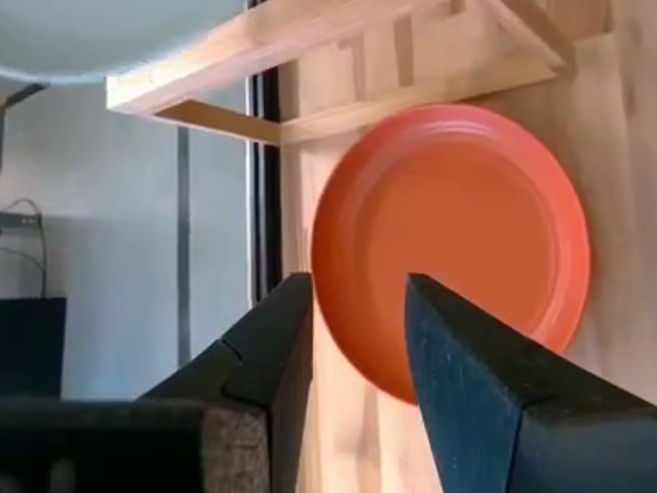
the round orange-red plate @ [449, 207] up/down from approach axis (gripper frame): 69 mm down
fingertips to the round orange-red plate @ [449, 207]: 268 mm
